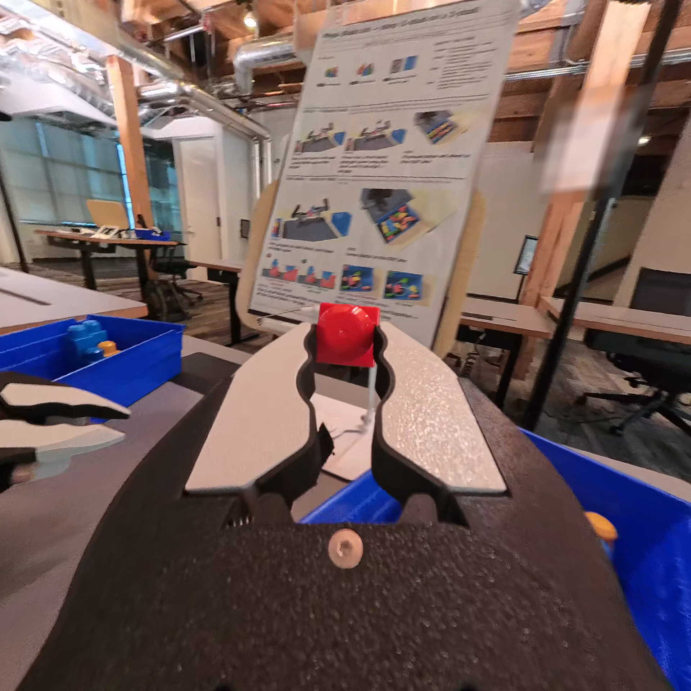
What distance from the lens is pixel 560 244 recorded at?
2.102 metres

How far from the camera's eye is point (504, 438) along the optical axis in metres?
0.074

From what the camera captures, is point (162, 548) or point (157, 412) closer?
point (162, 548)

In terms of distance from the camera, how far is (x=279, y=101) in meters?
4.189

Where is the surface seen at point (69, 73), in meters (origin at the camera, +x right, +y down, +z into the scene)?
(-3.609, -3.562, 3.793)

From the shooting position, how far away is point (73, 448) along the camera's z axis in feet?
0.776

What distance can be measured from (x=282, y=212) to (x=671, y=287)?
260.5 centimetres

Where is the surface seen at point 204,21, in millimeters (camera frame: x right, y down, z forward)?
(-1417, -3268, 2923)

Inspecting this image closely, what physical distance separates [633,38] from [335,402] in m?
2.789

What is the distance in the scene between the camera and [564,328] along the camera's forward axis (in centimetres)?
122.3

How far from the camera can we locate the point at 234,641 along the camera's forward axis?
0.132 ft

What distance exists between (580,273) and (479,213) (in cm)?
113.0

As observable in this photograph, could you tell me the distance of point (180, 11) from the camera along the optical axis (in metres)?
3.010

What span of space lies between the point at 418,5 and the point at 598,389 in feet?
11.312

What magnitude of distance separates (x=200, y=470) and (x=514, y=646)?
2.49 inches

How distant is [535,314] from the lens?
5.825ft

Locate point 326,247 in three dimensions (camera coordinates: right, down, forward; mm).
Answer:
(-27, -137, 407)

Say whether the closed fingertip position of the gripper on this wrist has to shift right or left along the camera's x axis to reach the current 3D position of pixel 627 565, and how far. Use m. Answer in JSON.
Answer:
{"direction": "right", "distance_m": 0.273}

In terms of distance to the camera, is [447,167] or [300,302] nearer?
[447,167]

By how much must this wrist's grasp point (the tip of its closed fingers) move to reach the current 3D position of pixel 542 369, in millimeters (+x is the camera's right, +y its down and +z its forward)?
(899, 119, 1179)

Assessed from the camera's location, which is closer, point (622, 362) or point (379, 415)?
point (379, 415)

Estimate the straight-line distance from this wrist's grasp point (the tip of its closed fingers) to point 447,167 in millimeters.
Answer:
314

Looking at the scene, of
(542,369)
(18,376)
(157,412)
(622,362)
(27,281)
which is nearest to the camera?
(18,376)

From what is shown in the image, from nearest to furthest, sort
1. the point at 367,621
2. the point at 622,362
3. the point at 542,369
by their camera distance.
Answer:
the point at 367,621 < the point at 542,369 < the point at 622,362

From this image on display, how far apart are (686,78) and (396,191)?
244.83 inches

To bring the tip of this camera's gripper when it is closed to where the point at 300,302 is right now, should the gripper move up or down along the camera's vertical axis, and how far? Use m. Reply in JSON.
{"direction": "up", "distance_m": 0.054}

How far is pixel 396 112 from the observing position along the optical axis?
1.255ft
